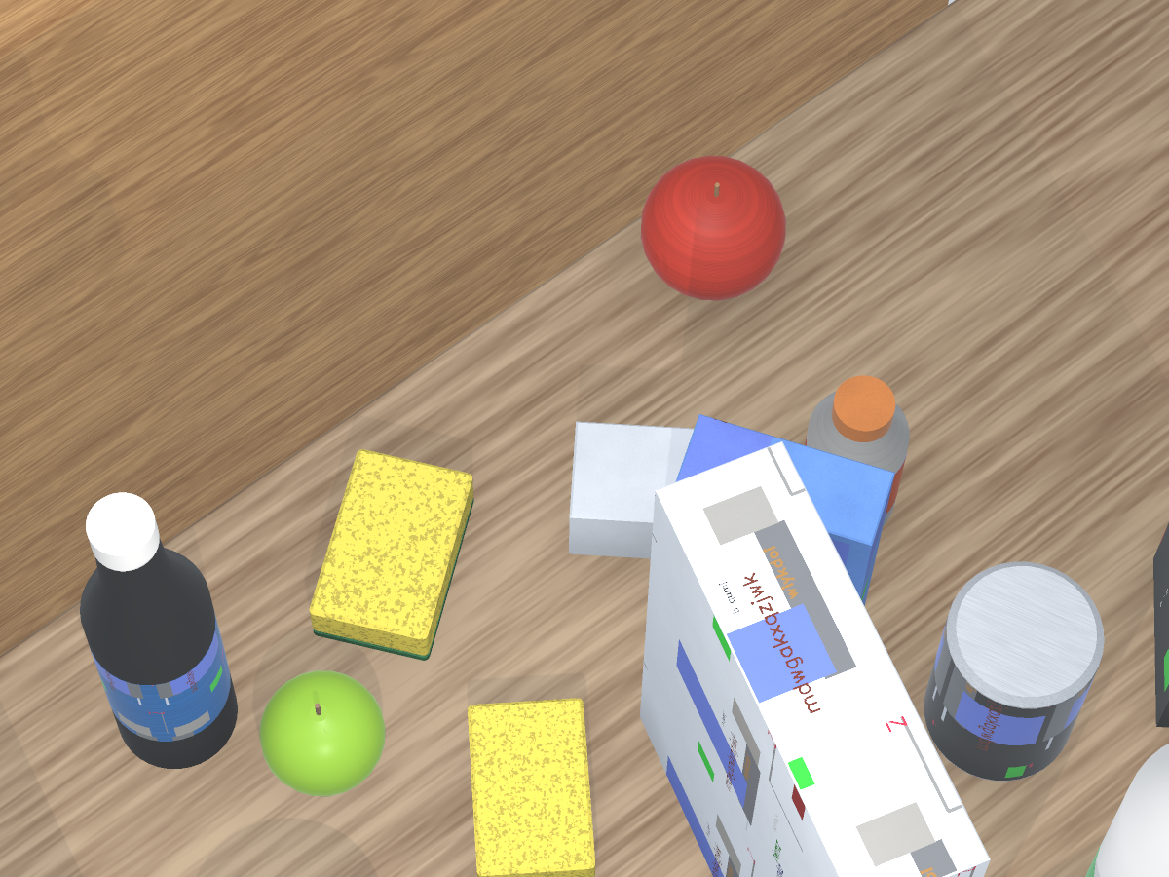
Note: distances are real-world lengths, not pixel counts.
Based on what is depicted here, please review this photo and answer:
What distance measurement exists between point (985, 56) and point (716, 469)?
1.627 ft

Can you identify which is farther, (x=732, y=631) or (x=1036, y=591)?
(x=1036, y=591)

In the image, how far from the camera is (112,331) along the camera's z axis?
2.145 m

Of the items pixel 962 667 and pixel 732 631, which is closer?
pixel 732 631

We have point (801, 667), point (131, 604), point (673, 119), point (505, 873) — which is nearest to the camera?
point (801, 667)

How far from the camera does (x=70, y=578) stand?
94.30 inches

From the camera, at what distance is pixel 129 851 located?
1559mm

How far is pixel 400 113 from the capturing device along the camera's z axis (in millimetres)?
2179

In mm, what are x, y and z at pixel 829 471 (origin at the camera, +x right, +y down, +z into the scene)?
(111, 15, 1446)

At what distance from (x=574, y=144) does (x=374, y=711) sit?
3.047ft

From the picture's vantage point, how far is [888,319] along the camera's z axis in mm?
1688

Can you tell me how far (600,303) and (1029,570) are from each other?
304 mm

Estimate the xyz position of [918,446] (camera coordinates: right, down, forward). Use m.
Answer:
(0.173, 0.004, 1.656)

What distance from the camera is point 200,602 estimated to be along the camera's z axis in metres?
1.456

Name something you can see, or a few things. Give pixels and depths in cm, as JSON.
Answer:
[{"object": "can", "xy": [1012, 670], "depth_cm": 148.5}, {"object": "block", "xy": [621, 485], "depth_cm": 159.3}]

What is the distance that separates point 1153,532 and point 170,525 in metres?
1.009

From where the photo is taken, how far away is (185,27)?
6.284ft

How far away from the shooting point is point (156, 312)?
216.5cm
